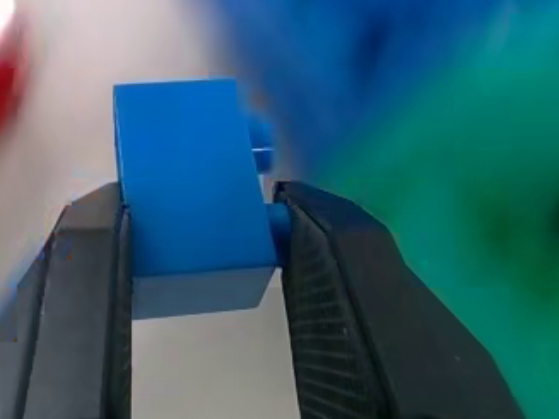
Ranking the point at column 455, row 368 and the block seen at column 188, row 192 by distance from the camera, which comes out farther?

The block seen at column 188, row 192, it's more distant.

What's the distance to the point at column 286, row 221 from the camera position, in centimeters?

I'd estimate 9.6 cm.

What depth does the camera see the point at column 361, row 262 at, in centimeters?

Somewhere near 7.5 cm.

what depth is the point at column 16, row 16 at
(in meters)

Somewhere near 0.265 m.

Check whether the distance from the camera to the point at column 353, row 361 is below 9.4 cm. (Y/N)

Y

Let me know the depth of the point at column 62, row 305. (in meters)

It's about 0.067 m away.

